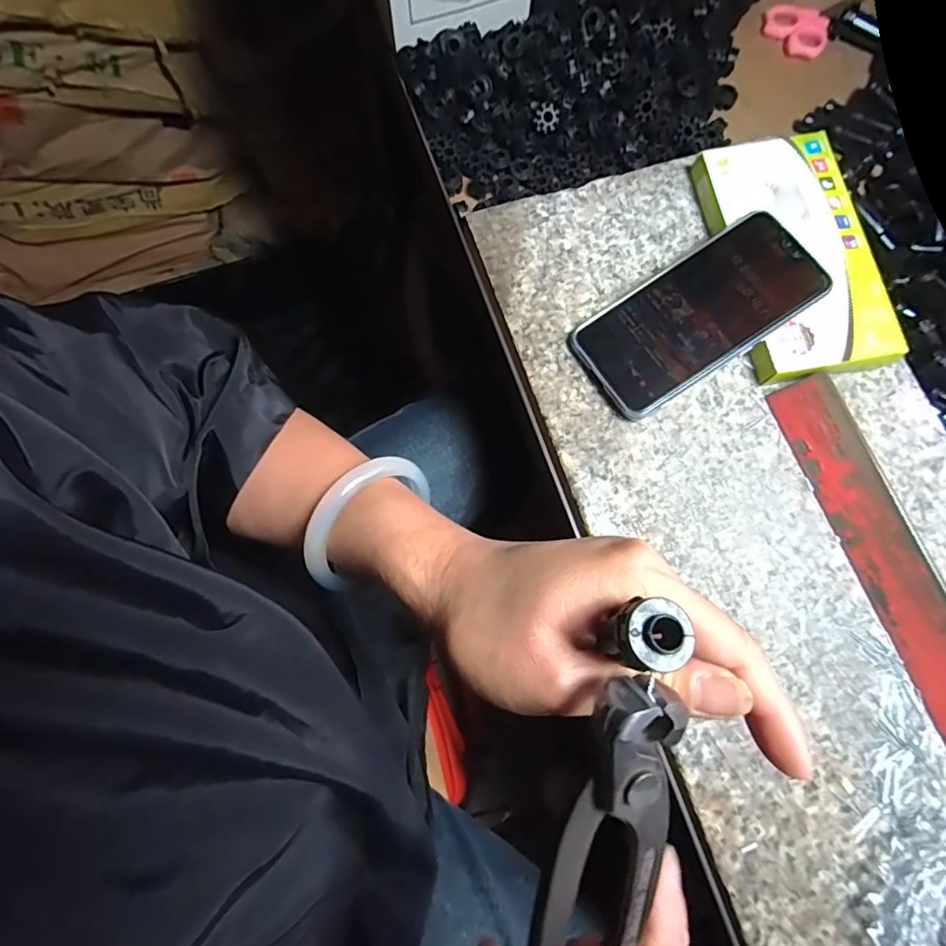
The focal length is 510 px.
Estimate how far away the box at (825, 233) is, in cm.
35.8
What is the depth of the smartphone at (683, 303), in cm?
33.7
